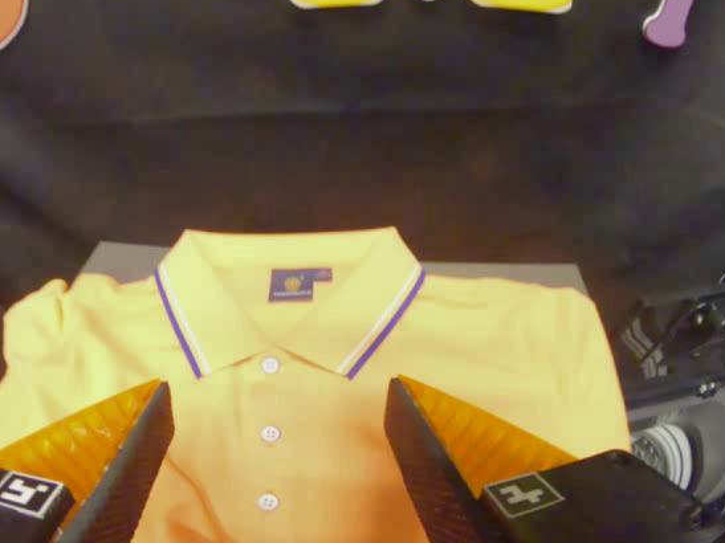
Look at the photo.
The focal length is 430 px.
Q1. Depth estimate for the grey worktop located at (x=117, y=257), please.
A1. about 33.9 centimetres

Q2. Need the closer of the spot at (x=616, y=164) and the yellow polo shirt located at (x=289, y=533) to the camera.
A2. the yellow polo shirt located at (x=289, y=533)

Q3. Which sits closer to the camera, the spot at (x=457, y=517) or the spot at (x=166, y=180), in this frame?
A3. the spot at (x=457, y=517)

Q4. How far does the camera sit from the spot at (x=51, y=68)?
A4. about 49.0 centimetres

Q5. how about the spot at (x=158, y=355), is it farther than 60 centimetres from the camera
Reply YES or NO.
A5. NO

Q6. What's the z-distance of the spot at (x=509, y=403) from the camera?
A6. about 25.7 centimetres

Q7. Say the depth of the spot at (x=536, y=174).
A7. about 75.2 centimetres

